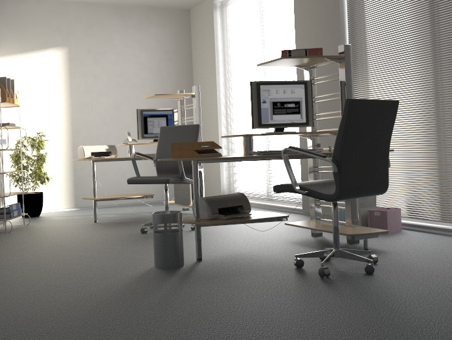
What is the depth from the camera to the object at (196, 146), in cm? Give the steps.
Opposite edges: (170, 147), (219, 145)
Actual span parallel to the image plane ≈ 36.1 cm
Span in pixels = √((219 − 170)² + (147 − 145)²) = 49 px
Focal length ≈ 570 px
Distance = focal length × actual span ÷ span in pixels = 570 × 36.1 ÷ 49 = 419.9 cm
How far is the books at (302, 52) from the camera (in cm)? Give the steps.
Opposite edges: (281, 54), (322, 51)
Actual span parallel to the image plane ≈ 33.5 cm
Span in pixels = √((322 − 281)² + (54 − 51)²) = 41 px
Distance = focal length × actual span ÷ span in pixels = 570 × 33.5 ÷ 41 = 465.7 cm
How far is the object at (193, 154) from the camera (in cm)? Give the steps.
Opposite edges: (171, 156), (221, 153)
Actual span parallel to the image plane ≈ 36.6 cm
Span in pixels = √((221 − 171)² + (156 − 153)²) = 50 px
Distance = focal length × actual span ÷ span in pixels = 570 × 36.6 ÷ 50 = 417.2 cm
